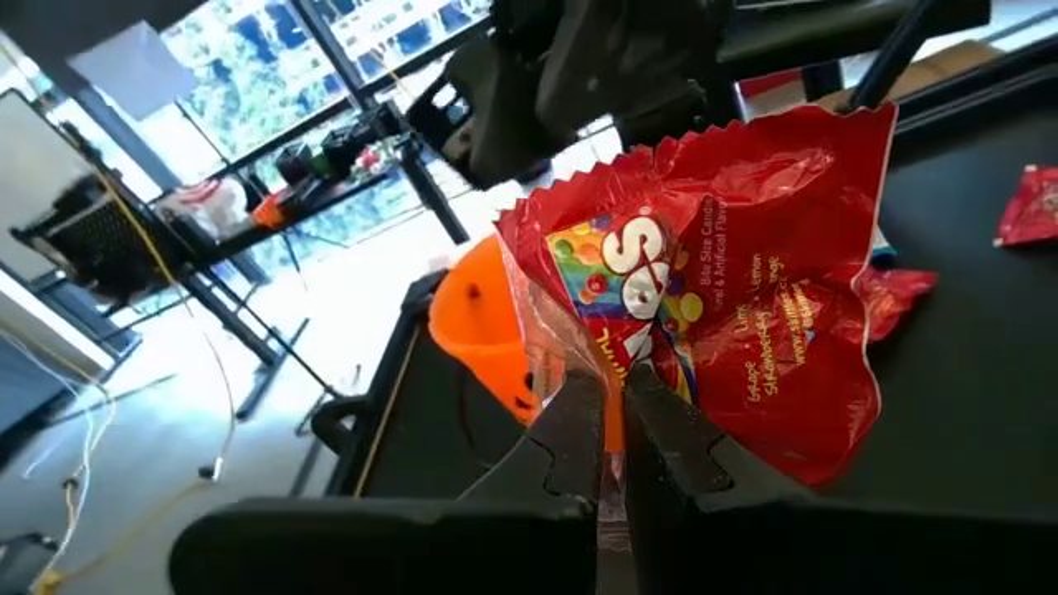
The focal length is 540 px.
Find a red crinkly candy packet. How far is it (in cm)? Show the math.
Pixel: (696, 247)
Endpoints: (530, 276), (855, 295)
Size in pixels = sqrt((855 - 530)^2 + (295 - 276)^2) = 326 px
True size: about 6.8 cm
Depth = focal length * true size / size in pixels = 540 * 6.8 / 326 = 11.3 cm
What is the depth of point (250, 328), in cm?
293.7
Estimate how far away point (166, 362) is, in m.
3.67
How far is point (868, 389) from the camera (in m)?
0.11
